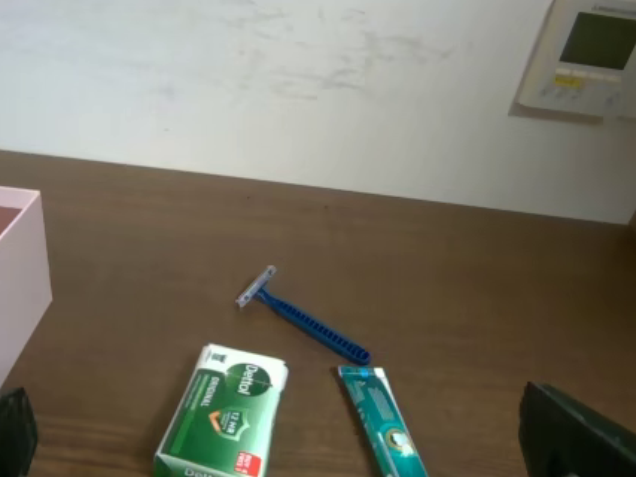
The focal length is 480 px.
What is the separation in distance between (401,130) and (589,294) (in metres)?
0.277

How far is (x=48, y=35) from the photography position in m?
0.510

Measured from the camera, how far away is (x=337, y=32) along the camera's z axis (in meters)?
0.555

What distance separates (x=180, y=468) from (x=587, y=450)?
0.705 feet

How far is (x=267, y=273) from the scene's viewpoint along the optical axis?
0.409 m

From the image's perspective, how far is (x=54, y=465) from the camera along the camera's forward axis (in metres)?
0.245

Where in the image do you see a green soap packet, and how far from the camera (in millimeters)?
(225, 416), 266 millimeters

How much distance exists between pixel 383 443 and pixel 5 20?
1.859 ft

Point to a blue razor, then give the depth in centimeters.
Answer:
[300,316], 38.5 centimeters

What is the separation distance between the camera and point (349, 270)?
1.566 feet

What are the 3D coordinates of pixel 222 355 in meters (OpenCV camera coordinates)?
(-0.062, 0.075, 0.305)

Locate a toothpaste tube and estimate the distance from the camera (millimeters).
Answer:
[390,440], 291 millimeters

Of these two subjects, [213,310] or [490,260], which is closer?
[213,310]

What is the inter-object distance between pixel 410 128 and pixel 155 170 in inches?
12.83

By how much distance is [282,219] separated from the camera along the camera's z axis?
545mm

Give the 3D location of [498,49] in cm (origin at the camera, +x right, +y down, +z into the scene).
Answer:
(20.9, -22.1, 58.9)

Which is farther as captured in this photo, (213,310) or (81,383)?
(213,310)

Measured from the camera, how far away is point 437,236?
1.912 feet

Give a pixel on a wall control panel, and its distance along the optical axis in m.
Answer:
(599, 52), 0.597 m

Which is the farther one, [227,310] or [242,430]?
[227,310]

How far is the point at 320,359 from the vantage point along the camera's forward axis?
14.26 inches
